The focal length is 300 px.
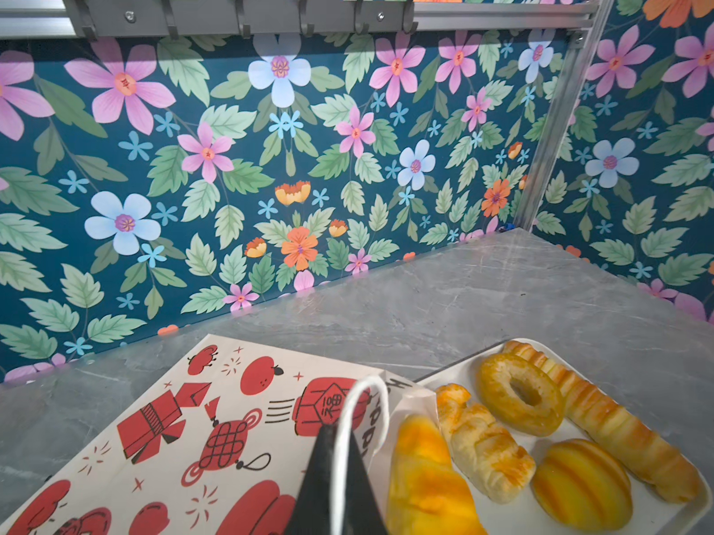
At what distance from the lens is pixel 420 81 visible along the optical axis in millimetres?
517

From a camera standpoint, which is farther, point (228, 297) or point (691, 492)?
point (228, 297)

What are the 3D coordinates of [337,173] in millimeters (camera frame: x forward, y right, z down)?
(522, -38, -153)

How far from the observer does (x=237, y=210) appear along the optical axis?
470mm

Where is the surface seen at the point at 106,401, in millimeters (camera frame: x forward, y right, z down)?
(377, -337, 169)

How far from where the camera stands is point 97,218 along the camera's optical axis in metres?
0.385

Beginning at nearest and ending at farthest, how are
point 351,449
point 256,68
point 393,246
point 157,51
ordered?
point 351,449
point 157,51
point 256,68
point 393,246

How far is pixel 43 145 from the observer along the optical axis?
32.8 centimetres

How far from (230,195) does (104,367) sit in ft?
1.000

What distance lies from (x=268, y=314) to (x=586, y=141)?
2.387ft

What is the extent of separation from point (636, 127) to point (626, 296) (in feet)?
0.957

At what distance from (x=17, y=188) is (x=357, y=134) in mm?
460

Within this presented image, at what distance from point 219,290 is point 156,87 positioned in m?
0.294

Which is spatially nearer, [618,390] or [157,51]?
[157,51]

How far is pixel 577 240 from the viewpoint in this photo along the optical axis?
722 millimetres

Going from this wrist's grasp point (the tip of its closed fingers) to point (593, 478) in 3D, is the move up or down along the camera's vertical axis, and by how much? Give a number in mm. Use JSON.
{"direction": "down", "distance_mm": 127}

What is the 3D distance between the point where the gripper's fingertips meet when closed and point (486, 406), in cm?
33.1

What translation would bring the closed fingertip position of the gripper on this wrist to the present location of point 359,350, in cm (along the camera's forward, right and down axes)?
(36.2, 0.8, 6.7)

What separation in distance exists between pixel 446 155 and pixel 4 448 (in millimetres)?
782

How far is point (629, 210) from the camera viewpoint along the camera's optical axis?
626mm

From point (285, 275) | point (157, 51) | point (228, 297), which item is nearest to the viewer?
point (157, 51)

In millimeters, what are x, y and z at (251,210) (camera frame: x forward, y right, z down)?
(480, -176, -87)

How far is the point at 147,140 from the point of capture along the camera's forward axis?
376mm

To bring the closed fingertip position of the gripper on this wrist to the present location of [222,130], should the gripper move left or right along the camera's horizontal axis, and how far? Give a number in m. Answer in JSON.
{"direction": "left", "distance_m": 0.185}

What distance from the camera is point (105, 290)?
0.427m

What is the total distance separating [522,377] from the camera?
38.0 cm
